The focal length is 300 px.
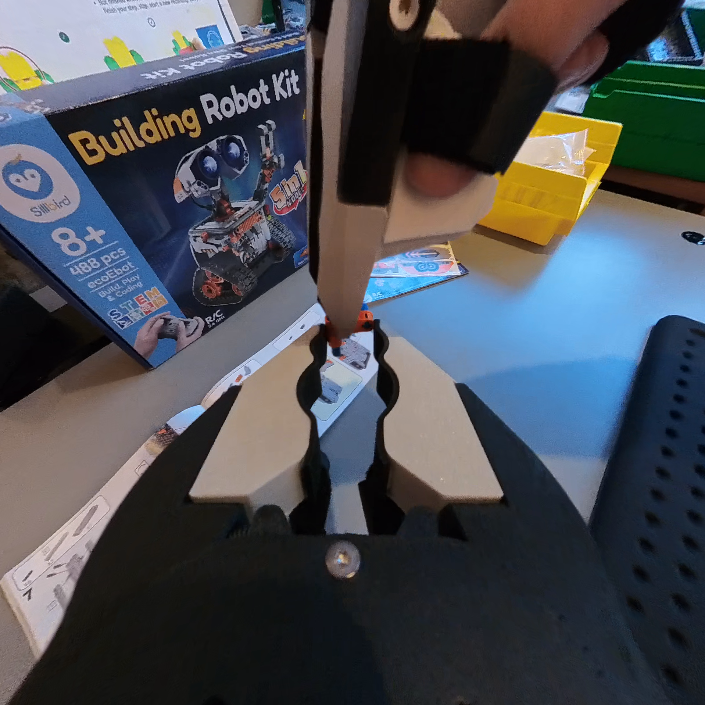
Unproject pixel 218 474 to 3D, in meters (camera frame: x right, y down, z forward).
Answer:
(-0.031, 0.028, 0.068)

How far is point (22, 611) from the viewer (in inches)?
8.45

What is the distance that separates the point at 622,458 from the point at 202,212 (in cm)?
43.7

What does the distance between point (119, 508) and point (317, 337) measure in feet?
0.254

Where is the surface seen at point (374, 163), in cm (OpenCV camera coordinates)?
(0.6, -4.8, 7.5)

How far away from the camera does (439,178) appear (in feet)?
0.279

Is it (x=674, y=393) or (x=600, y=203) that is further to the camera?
(x=600, y=203)

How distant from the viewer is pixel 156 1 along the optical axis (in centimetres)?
29.3

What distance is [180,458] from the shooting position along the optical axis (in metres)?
0.072

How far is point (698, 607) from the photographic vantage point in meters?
0.193

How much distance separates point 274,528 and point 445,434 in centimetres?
4.6

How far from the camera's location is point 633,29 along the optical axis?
0.281ft

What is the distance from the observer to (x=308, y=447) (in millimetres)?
74

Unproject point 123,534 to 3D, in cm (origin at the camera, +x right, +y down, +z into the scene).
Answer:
(-4.4, 3.5, 5.7)

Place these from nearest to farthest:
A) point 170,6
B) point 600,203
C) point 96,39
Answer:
1. point 96,39
2. point 170,6
3. point 600,203

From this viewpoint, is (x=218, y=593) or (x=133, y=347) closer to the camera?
(x=218, y=593)

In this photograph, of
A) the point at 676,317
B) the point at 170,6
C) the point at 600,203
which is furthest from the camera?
the point at 600,203

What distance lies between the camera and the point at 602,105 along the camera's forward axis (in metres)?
0.499

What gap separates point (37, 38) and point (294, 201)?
0.756 feet

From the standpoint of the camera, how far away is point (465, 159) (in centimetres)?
7.7

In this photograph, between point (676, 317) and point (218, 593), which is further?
point (676, 317)

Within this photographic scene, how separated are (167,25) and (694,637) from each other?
2.175 feet
